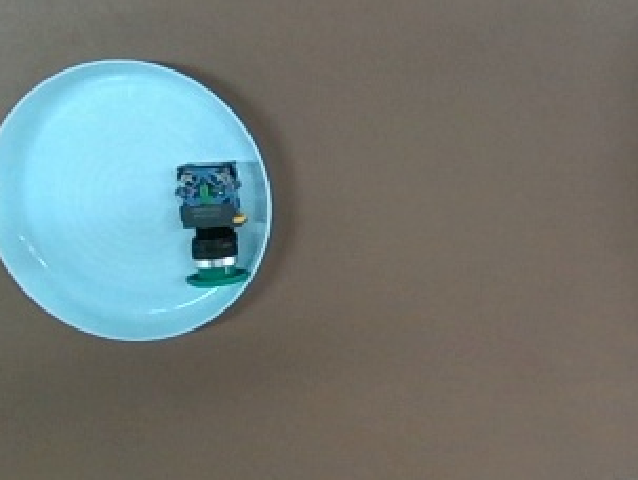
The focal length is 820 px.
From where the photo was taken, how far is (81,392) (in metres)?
0.598

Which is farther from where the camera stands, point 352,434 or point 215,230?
point 352,434

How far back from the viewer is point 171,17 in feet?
1.725

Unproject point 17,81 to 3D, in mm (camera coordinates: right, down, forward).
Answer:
(-193, -104, 550)

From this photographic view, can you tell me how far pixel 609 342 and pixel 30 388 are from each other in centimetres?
40.1

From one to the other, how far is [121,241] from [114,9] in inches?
5.95

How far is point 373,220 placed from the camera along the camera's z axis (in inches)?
21.26

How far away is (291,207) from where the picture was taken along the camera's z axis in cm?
54.6

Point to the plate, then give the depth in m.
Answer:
(76,203), 0.564 m

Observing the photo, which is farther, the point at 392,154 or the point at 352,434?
the point at 352,434

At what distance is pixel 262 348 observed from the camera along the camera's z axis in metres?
0.572

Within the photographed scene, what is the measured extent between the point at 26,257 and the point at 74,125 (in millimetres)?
94

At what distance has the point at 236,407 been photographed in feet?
1.918

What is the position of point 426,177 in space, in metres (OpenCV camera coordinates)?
(0.071, -0.041, 0.528)

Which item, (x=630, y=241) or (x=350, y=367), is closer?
(x=630, y=241)

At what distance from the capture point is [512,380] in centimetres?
55.3

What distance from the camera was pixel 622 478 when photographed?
22.03 inches

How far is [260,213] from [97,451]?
212 millimetres
